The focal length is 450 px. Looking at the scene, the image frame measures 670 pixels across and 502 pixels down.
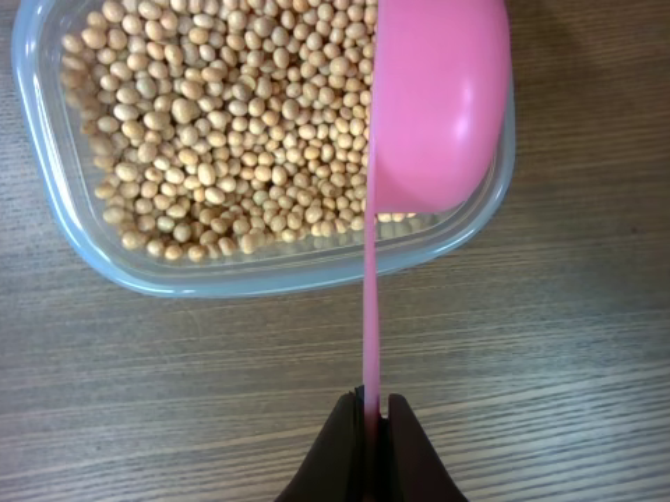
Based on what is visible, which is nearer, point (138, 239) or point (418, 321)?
point (138, 239)

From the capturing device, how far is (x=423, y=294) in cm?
24.1

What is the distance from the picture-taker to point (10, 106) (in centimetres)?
22.2

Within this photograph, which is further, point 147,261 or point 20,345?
point 20,345

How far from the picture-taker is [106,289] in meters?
0.238

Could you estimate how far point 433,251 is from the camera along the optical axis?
16.1cm

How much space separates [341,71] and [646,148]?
171 mm

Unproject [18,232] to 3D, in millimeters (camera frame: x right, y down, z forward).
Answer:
(-153, -9, 233)

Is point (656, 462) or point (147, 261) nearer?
point (147, 261)

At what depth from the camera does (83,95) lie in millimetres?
160

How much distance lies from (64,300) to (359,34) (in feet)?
0.633

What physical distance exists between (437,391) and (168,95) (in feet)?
0.650

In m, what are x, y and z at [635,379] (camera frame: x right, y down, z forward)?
(0.178, 0.077, 0.252)

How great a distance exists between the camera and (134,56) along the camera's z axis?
16.2 cm

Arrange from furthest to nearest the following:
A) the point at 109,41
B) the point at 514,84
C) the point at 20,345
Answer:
the point at 20,345 > the point at 514,84 > the point at 109,41

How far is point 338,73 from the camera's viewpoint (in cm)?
18.1

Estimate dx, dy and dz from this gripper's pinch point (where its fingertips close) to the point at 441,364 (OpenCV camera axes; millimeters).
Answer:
(52, 29, 154)

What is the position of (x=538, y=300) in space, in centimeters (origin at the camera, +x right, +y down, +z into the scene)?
(11.3, 2.7, 24.2)

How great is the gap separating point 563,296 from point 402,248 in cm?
13.2

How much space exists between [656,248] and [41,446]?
353 millimetres

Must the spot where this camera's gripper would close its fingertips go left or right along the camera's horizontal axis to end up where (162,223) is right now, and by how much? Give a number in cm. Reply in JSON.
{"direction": "left", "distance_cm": 7.1}

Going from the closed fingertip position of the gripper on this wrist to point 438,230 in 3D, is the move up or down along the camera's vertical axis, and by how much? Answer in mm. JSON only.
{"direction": "up", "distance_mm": 42}

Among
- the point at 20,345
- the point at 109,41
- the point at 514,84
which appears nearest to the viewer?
the point at 109,41

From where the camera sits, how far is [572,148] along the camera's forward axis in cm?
22.6

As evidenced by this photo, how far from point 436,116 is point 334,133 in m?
0.086

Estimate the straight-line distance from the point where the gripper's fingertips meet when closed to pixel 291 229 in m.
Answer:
0.098

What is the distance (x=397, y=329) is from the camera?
0.801 feet
